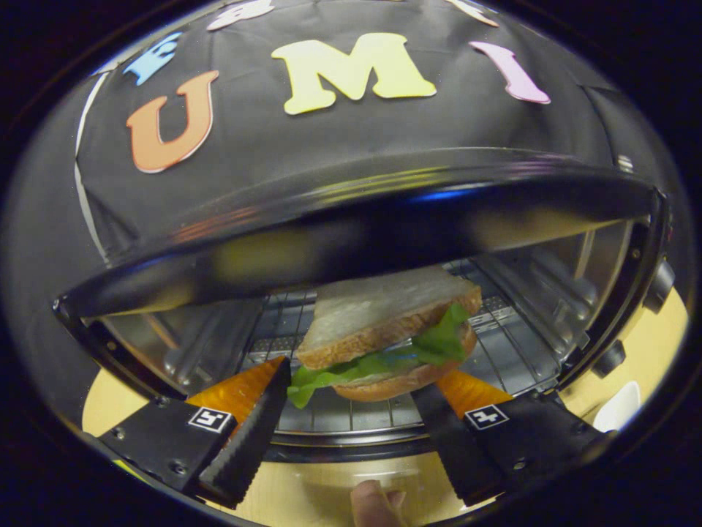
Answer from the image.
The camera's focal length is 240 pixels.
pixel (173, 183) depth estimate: 0.369 meters
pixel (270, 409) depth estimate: 0.089 meters
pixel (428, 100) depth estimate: 0.417 meters
